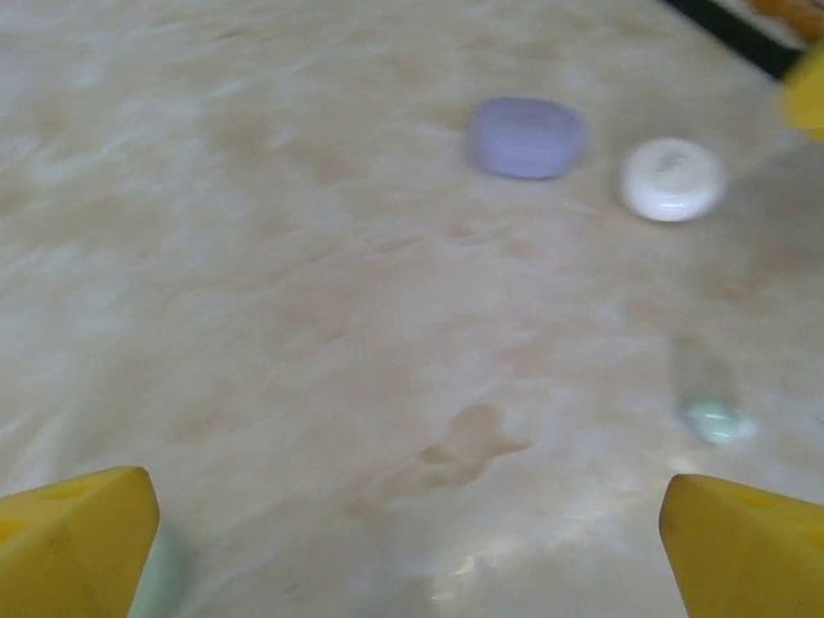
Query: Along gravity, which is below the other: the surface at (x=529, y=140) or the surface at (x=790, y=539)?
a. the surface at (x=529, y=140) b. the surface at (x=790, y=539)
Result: a
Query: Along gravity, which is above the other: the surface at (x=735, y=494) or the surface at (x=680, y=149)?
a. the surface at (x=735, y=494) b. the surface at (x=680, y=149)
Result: a
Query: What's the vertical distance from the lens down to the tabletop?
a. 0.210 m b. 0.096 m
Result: a
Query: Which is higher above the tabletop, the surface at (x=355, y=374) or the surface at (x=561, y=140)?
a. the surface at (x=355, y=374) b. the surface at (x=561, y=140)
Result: b
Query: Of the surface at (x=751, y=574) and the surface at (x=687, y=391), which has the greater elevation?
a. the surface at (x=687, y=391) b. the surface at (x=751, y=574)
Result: b
